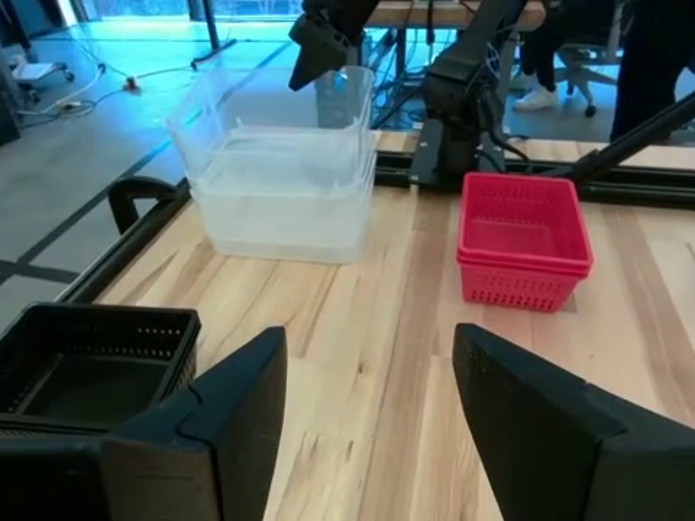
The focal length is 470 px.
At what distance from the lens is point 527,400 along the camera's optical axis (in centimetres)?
7.5

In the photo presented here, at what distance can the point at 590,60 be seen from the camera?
2.803 meters

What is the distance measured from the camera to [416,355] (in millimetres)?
421

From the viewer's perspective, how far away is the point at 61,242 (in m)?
2.034

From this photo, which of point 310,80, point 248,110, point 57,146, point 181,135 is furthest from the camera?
point 57,146

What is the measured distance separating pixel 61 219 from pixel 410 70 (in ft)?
6.945

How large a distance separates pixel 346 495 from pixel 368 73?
0.405m

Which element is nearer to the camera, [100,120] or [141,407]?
[141,407]

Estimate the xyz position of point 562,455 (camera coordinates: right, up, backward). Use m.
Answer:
(0.030, -0.027, -0.066)

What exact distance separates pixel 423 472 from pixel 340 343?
13.8 centimetres

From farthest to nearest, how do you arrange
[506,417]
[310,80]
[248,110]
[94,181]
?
[94,181] → [248,110] → [310,80] → [506,417]

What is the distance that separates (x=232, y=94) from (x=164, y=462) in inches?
21.83

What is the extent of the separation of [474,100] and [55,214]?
2.297 m

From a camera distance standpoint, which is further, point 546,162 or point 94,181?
point 94,181

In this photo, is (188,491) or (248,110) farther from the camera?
(248,110)

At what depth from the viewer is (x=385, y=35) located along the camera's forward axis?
8.330ft

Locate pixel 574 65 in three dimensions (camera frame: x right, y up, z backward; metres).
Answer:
(1.349, 1.161, -2.852)

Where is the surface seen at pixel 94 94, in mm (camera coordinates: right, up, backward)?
(-1928, 1265, -3482)

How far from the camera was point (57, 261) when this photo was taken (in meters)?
1.927

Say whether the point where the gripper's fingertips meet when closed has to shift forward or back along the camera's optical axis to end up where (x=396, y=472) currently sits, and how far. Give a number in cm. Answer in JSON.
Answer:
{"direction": "forward", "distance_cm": 22.6}

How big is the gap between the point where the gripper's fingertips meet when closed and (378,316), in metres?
0.355

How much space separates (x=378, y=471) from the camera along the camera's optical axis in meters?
0.337

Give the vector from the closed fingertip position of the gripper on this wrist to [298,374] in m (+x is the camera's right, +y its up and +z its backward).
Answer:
(-0.048, -0.079, -0.298)

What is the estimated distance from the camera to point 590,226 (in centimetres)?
57.1

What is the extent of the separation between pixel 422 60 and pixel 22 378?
9.568 feet

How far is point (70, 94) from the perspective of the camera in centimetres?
346.7

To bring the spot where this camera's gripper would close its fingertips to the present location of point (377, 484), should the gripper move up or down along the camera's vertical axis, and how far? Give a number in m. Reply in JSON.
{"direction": "down", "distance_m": 0.138}
